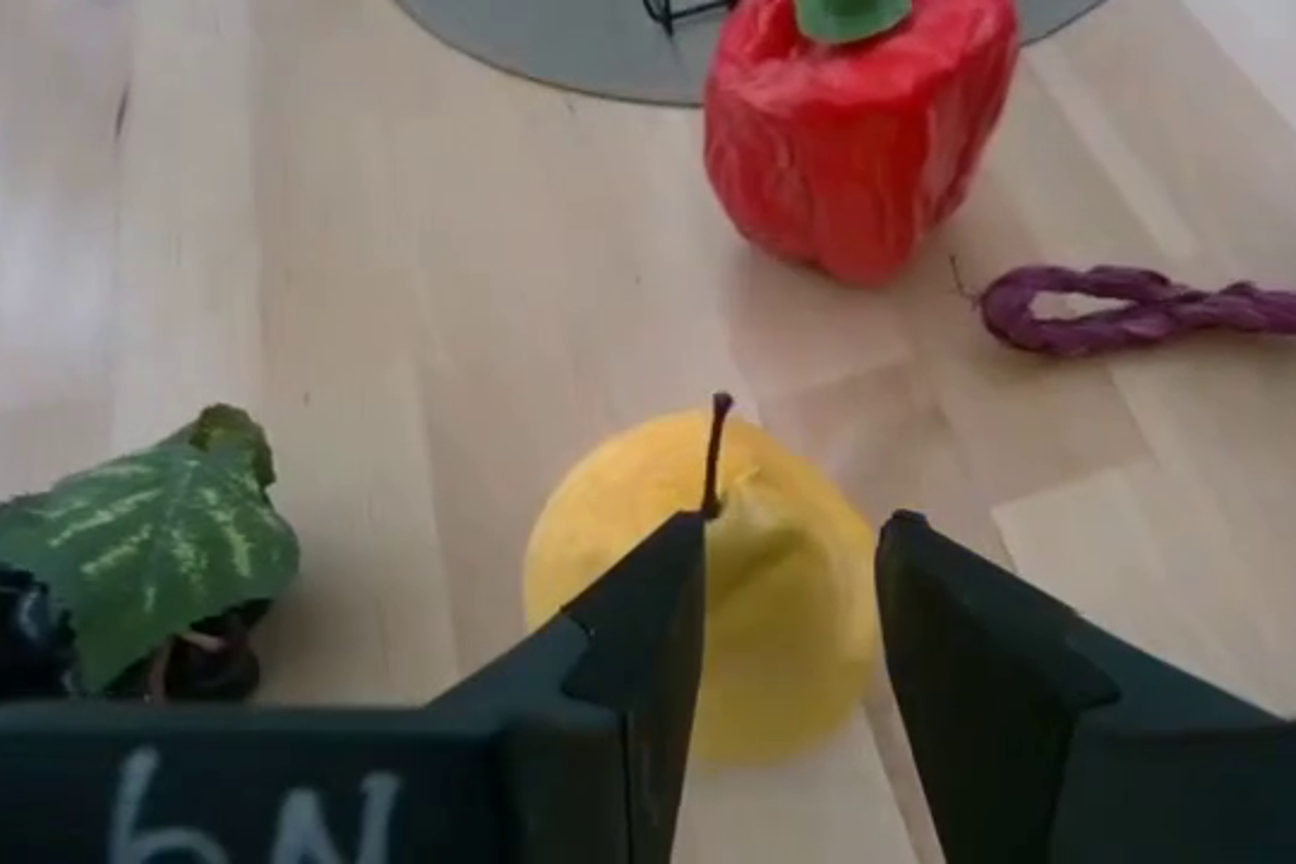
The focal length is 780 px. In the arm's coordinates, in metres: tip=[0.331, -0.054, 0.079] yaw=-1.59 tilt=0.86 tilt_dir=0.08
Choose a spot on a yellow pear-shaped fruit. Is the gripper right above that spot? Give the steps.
Yellow pear-shaped fruit: at (793, 637)
Spot straight below the gripper: (795, 585)
Offset right in the image ≈ -0.001 m
Offset up in the image ≈ -0.005 m
Image right, in the arm's axes = (cos(yaw), sin(yaw)) = (cos(-1.59), sin(-1.59)) = (-0.019, -1.000)
Image up, in the arm's axes = (-sin(yaw), cos(yaw)) = (1.000, -0.019)
Move = offset right × image right + offset up × image up = -0.001 × (-0.019, -1.000) + (-0.005) × (1.000, -0.019) = (-0.005, 0.001) m
New position = tip + move = (0.331, -0.054) + (-0.005, 0.001) = (0.326, -0.053) m
Distance to move = √((-0.005)² + 0.001²) = 0.005 m
Lined up (within 0.02 m)? 0.005 < 0.02, so yes
